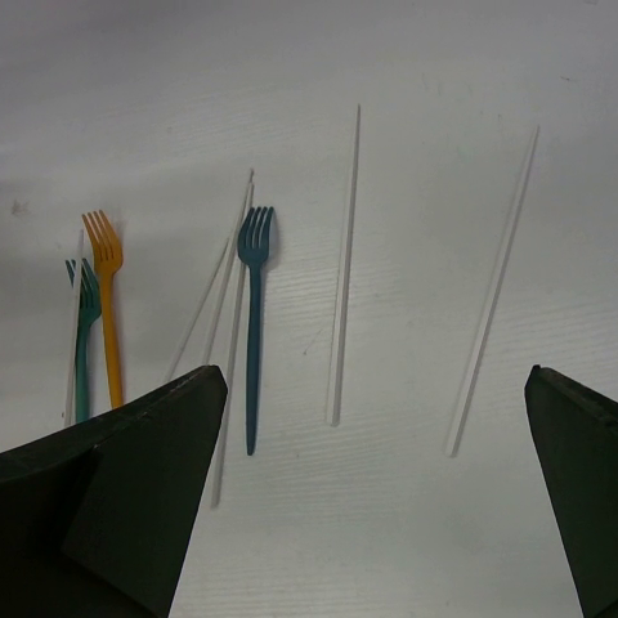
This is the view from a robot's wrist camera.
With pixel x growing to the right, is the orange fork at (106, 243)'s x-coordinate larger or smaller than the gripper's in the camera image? smaller
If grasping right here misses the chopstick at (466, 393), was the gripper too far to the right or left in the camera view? left
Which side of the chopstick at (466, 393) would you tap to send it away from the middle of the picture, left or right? left
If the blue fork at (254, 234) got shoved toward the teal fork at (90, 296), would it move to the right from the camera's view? no
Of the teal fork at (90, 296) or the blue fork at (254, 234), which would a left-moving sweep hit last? the teal fork
